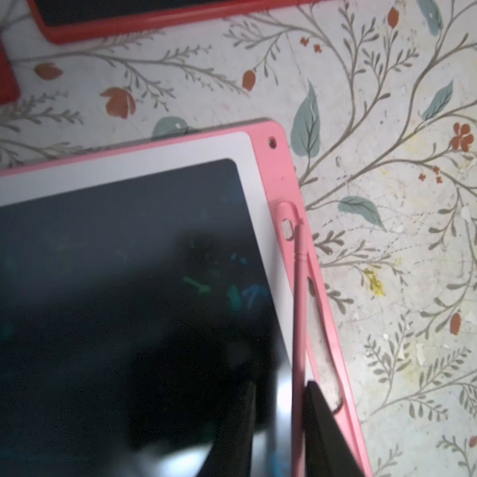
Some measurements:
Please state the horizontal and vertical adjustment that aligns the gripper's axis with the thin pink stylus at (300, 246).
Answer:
right by 0.9 centimetres / up by 3.7 centimetres
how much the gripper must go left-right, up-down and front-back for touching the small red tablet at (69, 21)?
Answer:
left by 7.3 centimetres / up by 11.0 centimetres / forward by 5.5 centimetres
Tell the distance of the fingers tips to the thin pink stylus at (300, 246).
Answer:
5.2 centimetres
